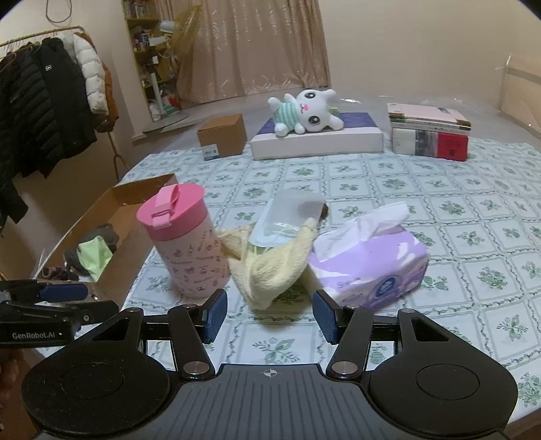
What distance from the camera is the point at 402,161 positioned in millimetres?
538

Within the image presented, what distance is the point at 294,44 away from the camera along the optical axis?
1661 mm

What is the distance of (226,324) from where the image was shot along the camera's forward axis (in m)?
0.297

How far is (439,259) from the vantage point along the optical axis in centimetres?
30.2

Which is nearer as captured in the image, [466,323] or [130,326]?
[130,326]

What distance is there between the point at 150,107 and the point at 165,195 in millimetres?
2018

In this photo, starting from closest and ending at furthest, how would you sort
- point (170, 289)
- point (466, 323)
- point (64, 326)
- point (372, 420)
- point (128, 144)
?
point (372, 420), point (64, 326), point (466, 323), point (170, 289), point (128, 144)

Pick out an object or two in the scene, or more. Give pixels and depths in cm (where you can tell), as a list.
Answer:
- purple tissue pack (368, 264): 24.2 cm
- pink lidded tumbler (184, 237): 28.2 cm
- rack (40, 33)
- clear plastic packet (290, 216)
- pale yellow towel (270, 267): 24.8 cm

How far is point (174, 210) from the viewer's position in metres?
0.272

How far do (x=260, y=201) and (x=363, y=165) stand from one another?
0.867 feet

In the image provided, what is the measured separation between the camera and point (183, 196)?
0.293 metres

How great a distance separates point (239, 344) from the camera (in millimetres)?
271

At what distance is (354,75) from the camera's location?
3.889 ft

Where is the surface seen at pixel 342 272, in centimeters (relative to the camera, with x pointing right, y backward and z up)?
(7.2, -24.2, -3.8)

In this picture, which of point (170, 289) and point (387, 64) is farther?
point (387, 64)

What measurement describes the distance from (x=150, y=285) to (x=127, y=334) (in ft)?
1.114

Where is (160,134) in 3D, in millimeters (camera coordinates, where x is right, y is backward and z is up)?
(-795, -1620, 720)

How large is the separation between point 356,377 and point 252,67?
235.1 cm
